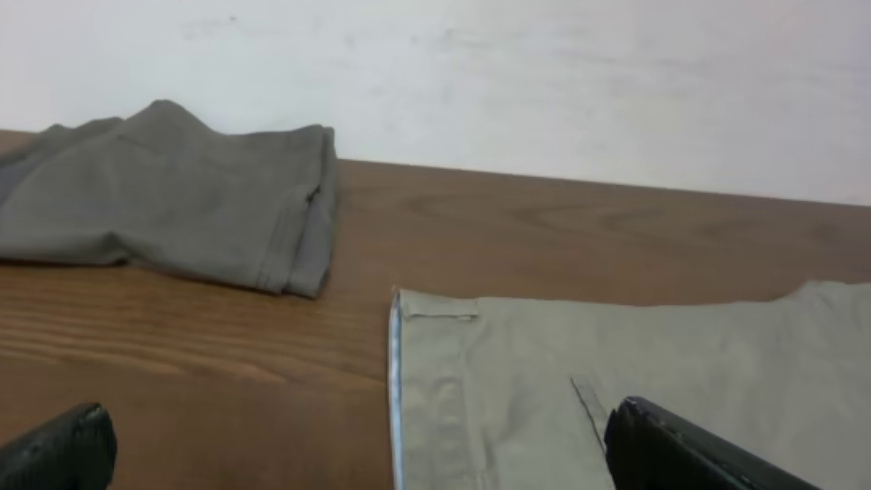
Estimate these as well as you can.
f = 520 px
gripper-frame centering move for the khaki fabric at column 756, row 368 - Right by 10.8 inches, down by 6.5 inches
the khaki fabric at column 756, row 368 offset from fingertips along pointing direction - 8.5 inches
